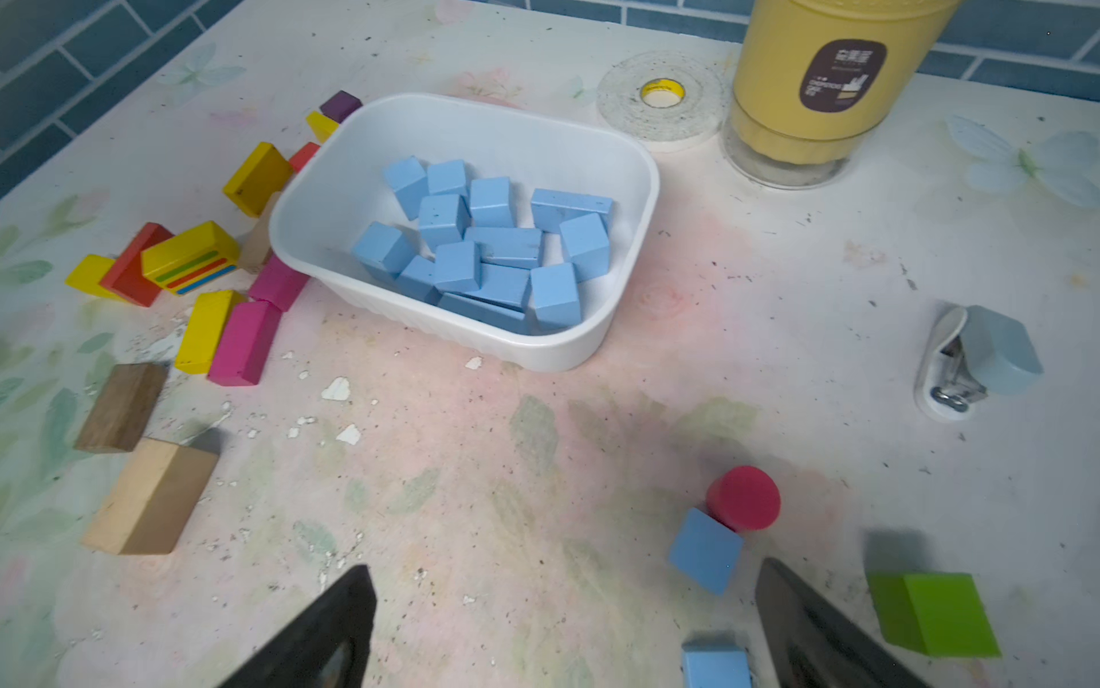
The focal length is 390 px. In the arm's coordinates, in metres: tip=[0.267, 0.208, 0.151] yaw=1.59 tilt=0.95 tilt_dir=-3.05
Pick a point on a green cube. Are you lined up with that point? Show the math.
Green cube: pixel (935, 613)
Going straight down, the gripper lands at: (583, 576)
Error right in the image ~ 0.162 m
Error up in the image ~ -0.013 m
Image right, in the arm's axes = (cos(yaw), sin(yaw)) = (cos(1.59), sin(1.59)) = (-0.019, 1.000)
Image up, in the arm's axes = (-sin(yaw), cos(yaw)) = (-1.000, -0.019)
Move = error right * image right + error up * image up = 0.162 * (-0.019, 1.000) + (-0.013) * (-1.000, -0.019) = (0.010, 0.162) m
Goal = tip + move = (0.267, 0.208) + (0.010, 0.162) = (0.277, 0.370) m
Distance to move = sqrt(0.010**2 + 0.162**2) = 0.162 m
Lined up (within 0.02 m)? 0.162 >= 0.02, so no
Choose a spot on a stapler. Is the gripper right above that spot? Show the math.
Stapler: pixel (976, 363)
Going straight down, the gripper lands at: (583, 576)
Error right in the image ~ 0.217 m
Error up in the image ~ 0.097 m
Image right, in the arm's axes = (cos(yaw), sin(yaw)) = (cos(1.59), sin(1.59)) = (-0.019, 1.000)
Image up, in the arm's axes = (-sin(yaw), cos(yaw)) = (-1.000, -0.019)
Move = error right * image right + error up * image up = 0.217 * (-0.019, 1.000) + 0.097 * (-1.000, -0.019) = (-0.101, 0.215) m
Goal = tip + move = (0.267, 0.208) + (-0.101, 0.215) = (0.166, 0.423) m
Distance to move = sqrt((-0.101)**2 + 0.215**2) = 0.238 m
Lined up (within 0.02 m)? 0.238 >= 0.02, so no
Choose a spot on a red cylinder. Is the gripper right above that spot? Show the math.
Red cylinder: pixel (745, 498)
Going straight down, the gripper lands at: (583, 576)
Error right in the image ~ 0.086 m
Error up in the image ~ 0.033 m
Image right, in the arm's axes = (cos(yaw), sin(yaw)) = (cos(1.59), sin(1.59)) = (-0.019, 1.000)
Image up, in the arm's axes = (-sin(yaw), cos(yaw)) = (-1.000, -0.019)
Move = error right * image right + error up * image up = 0.086 * (-0.019, 1.000) + 0.033 * (-1.000, -0.019) = (-0.035, 0.085) m
Goal = tip + move = (0.267, 0.208) + (-0.035, 0.085) = (0.232, 0.293) m
Distance to move = sqrt((-0.035)**2 + 0.085**2) = 0.092 m
Lined up (within 0.02 m)? 0.092 >= 0.02, so no
